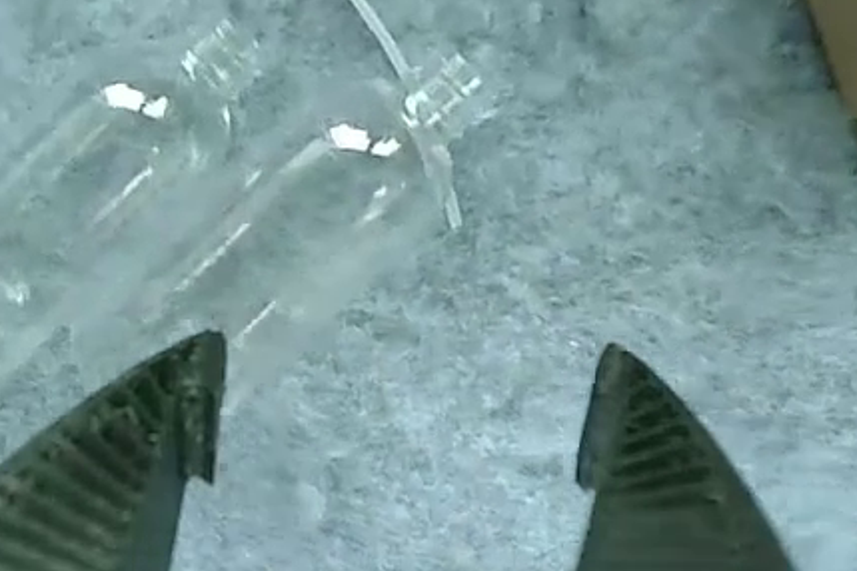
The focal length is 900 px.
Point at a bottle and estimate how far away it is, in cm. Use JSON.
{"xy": [32, 250], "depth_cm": 24.3}
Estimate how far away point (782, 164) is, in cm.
20.7
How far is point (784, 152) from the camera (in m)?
0.207
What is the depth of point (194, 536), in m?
0.244
